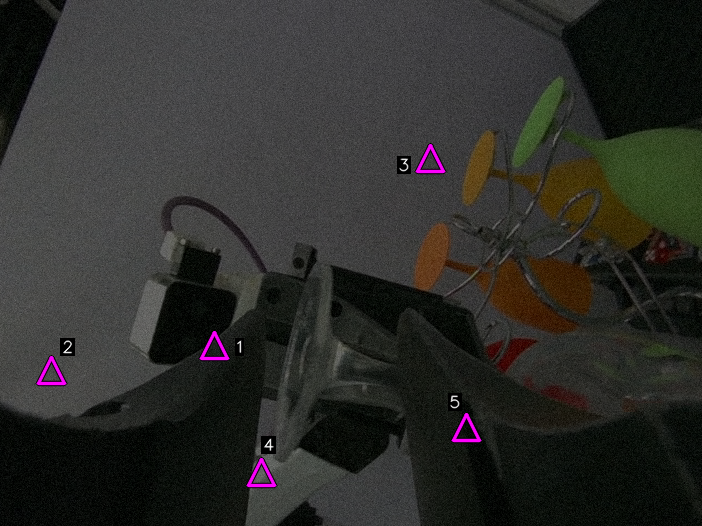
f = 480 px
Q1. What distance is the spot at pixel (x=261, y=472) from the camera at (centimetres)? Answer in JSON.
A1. {"result_cm": 40.0}

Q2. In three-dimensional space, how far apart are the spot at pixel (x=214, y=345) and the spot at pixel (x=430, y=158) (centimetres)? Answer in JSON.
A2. {"result_cm": 72.8}

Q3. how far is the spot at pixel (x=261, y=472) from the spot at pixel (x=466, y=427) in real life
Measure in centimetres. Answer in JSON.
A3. {"result_cm": 37.4}

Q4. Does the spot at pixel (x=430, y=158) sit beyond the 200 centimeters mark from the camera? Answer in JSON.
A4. {"result": false}

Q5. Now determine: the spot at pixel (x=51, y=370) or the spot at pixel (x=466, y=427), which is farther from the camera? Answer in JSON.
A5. {"result": "spot at pixel (x=51, y=370)"}

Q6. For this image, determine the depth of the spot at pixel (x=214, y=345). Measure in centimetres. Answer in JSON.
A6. {"result_cm": 11.0}

